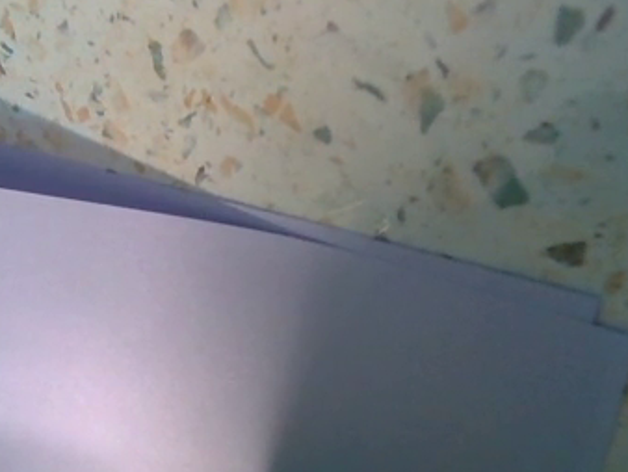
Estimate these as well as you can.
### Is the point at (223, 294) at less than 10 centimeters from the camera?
yes

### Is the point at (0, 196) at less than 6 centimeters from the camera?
no

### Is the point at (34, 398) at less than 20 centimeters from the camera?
yes

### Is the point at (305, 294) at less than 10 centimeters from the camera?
yes

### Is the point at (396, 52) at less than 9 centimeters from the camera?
yes

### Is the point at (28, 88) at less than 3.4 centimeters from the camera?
no

